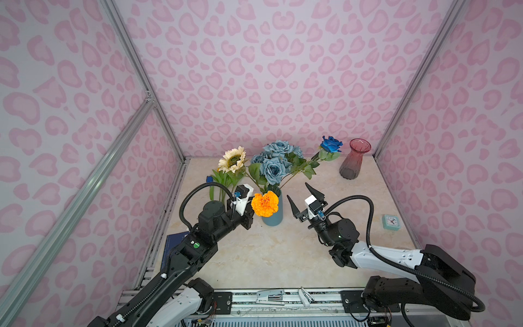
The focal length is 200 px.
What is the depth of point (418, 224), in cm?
95.4
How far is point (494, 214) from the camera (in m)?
0.638
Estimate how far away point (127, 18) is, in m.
0.734
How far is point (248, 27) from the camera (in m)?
0.773
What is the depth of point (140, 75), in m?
0.851
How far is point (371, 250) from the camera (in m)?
0.561
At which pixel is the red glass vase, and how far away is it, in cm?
(350, 168), 107.0 cm
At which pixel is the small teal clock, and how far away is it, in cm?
(391, 222), 93.3 cm
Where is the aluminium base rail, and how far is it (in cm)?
(310, 308), 73.8 cm
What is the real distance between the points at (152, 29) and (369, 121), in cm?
105.7
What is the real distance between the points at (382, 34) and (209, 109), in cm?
80.0
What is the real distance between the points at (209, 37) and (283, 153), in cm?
55.4
